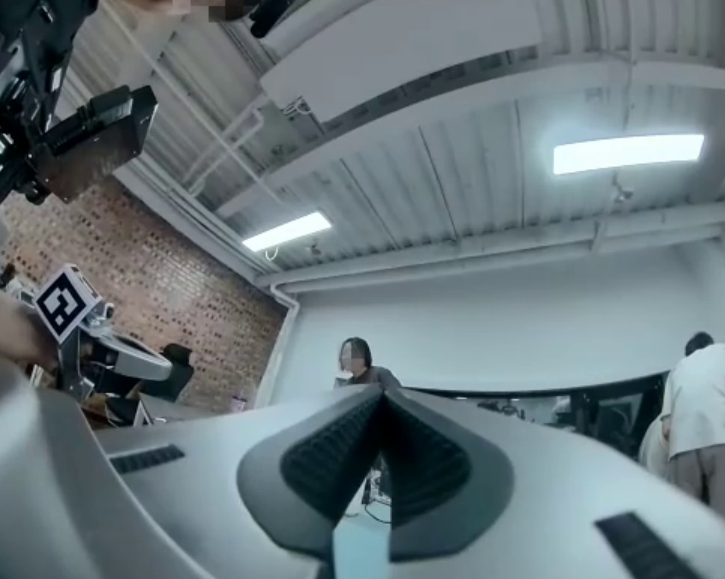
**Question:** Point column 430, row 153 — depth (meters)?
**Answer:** Point column 430, row 153 sits about 1.534 meters away.

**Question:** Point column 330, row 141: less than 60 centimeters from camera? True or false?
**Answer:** False.

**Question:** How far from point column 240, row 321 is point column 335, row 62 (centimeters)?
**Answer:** The distance is about 295.3 centimeters.

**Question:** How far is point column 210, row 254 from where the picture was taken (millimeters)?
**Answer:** It's about 2502 millimeters away.

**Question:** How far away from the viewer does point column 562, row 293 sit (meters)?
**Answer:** Somewhere near 1.674 meters.

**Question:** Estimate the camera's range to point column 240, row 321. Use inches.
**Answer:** It's 112.5 inches away.

